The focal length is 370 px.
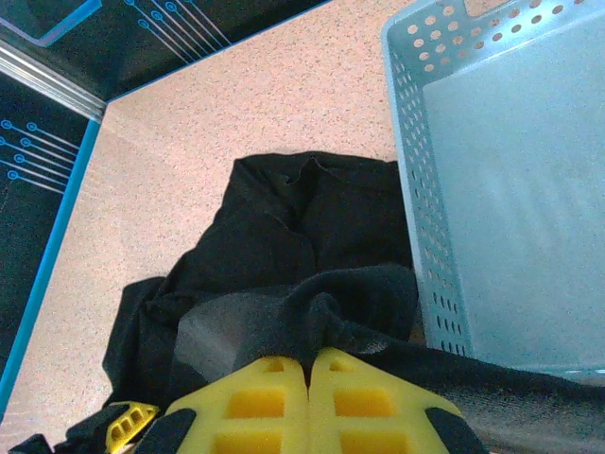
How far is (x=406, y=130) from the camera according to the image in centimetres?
28.3

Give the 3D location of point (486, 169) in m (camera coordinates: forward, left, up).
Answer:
(0.308, -0.153, 0.051)

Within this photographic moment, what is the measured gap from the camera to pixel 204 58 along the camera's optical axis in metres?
0.658

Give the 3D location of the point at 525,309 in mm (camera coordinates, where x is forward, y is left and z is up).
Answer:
(262, -158, -56)

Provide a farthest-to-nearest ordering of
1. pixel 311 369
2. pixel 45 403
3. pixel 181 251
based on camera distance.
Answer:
pixel 45 403 > pixel 181 251 > pixel 311 369

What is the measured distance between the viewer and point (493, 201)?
11.67 inches

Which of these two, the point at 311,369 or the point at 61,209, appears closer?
the point at 311,369

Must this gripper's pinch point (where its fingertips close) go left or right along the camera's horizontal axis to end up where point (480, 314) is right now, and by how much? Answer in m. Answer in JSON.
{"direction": "right", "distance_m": 0.132}

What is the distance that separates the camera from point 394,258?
1.044 feet

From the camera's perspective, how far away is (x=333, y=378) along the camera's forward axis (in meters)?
0.073

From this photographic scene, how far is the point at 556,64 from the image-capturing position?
0.302 metres

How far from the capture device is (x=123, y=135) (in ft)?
2.329

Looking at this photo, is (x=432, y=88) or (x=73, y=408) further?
(x=73, y=408)

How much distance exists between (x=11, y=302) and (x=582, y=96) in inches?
36.57

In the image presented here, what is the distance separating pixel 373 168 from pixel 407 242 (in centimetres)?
8.4

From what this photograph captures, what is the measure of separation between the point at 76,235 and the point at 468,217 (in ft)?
2.246

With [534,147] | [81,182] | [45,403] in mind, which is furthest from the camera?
[81,182]

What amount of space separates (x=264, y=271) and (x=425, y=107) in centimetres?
23.0

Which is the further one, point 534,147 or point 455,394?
point 534,147

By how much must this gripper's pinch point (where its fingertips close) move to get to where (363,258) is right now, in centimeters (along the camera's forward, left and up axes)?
(23.7, -5.2, 1.0)

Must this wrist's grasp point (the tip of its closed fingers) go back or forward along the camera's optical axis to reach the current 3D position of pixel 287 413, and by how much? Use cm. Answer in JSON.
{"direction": "back", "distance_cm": 3.1}

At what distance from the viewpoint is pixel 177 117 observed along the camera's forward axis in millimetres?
618

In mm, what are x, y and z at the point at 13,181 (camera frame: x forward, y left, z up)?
(729, 578, 99)

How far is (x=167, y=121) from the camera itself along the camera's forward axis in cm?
63.1

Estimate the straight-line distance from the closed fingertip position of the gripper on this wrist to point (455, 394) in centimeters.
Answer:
7.3

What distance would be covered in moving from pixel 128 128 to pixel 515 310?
2.333ft

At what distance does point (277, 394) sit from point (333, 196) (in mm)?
312
